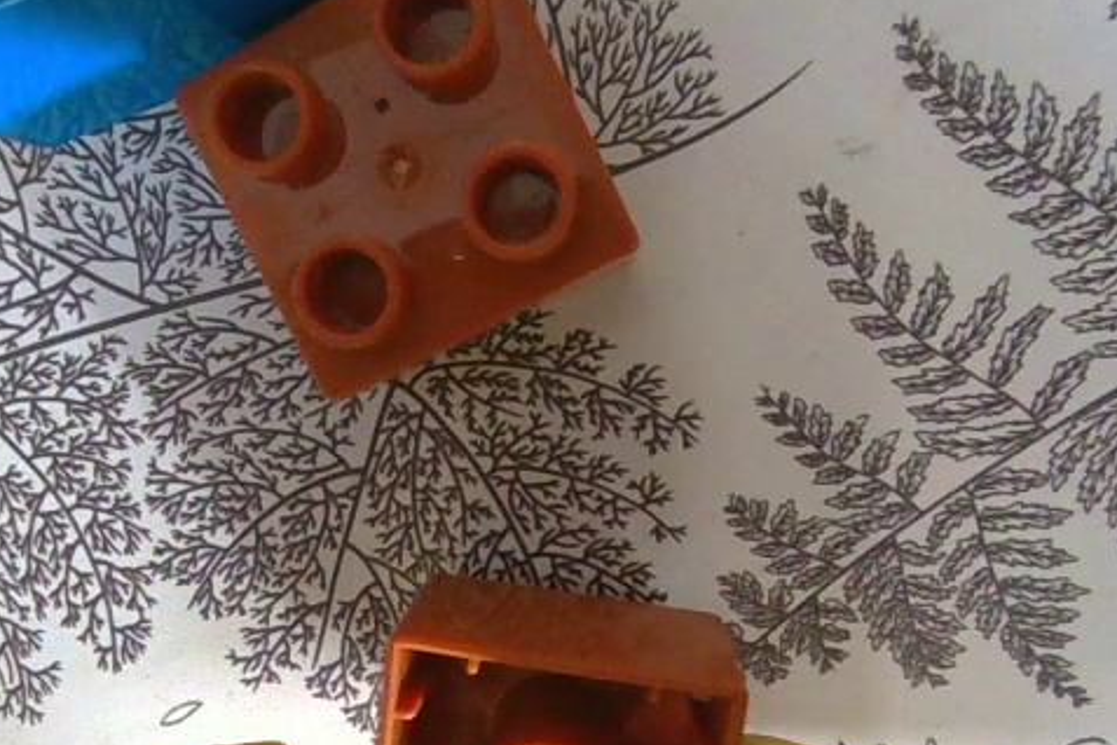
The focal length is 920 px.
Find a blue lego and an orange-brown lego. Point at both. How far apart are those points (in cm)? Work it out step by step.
Blue lego: pixel (36, 8), depth: about 7.1 cm
Orange-brown lego: pixel (401, 153), depth: about 7.7 cm
Offset in the image plane: about 3.0 cm
Depth offset = 7.7 - 7.1 = 0.6 cm
Total distance = sqrt(offset in the image plane^2 + depth offset^2) = sqrt(3.0^2 + 0.6^2) = 3.1 cm
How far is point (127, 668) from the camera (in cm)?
11.1
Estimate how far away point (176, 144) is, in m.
0.10
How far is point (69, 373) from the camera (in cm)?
10.6
